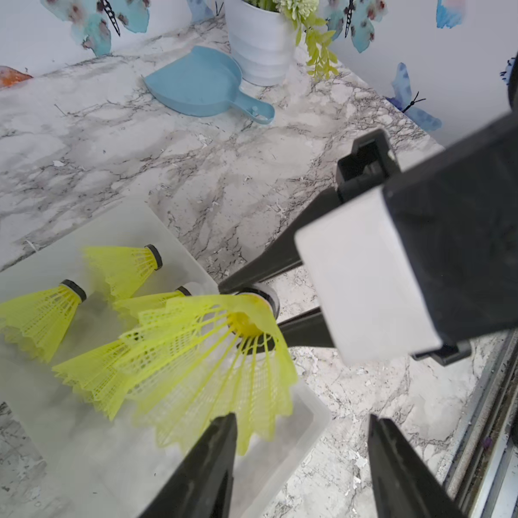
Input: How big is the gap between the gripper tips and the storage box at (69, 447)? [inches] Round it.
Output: 11 in
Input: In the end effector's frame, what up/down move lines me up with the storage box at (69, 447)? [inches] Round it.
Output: down by 6 in
